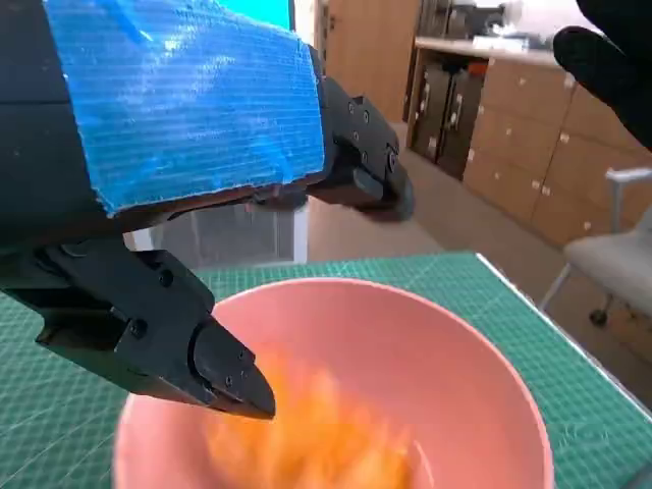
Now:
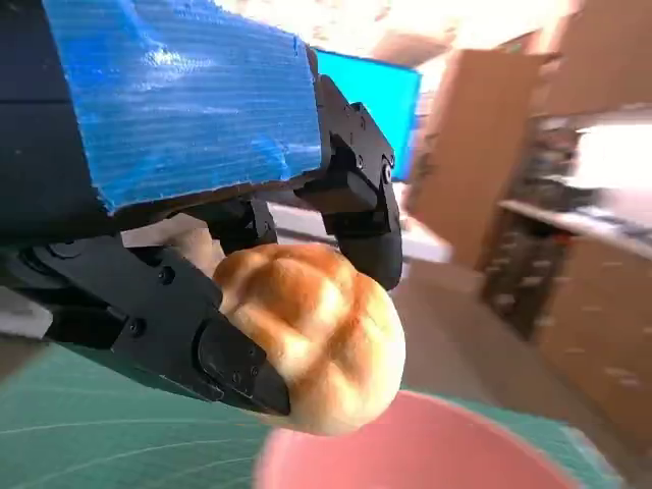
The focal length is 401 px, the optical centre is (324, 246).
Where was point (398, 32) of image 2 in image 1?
out of view
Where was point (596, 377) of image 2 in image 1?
[520, 194]
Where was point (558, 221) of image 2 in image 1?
[473, 49]
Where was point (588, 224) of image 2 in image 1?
[500, 46]
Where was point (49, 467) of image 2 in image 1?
out of view
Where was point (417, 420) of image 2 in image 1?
[305, 300]
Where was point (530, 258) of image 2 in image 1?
[449, 96]
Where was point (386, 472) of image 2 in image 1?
[288, 356]
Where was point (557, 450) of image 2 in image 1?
[467, 278]
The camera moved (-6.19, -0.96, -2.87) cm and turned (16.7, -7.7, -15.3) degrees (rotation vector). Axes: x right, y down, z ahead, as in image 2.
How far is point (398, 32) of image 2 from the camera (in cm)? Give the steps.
Match in image 1: out of view, so can't triangulate
Estimated depth: about 463.3 cm
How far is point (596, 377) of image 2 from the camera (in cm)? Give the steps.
Match in image 1: (520, 194)
Lens distortion: small
Corrected for the turn = (520, 194) rotated by (-16.7, 7.7, 15.3) degrees = (589, 379)
Parallax in x = 589 - 596 = -7 px, too small to triangulate
Estimated depth: about 200.9 cm
